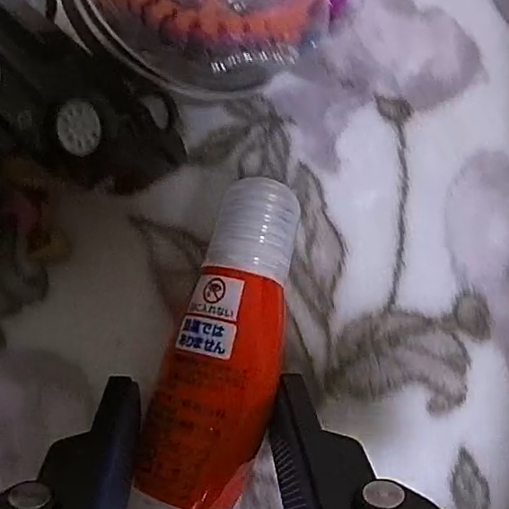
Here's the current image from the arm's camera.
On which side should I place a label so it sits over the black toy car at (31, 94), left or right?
left
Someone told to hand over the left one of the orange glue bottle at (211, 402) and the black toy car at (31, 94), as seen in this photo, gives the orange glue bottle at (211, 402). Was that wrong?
yes
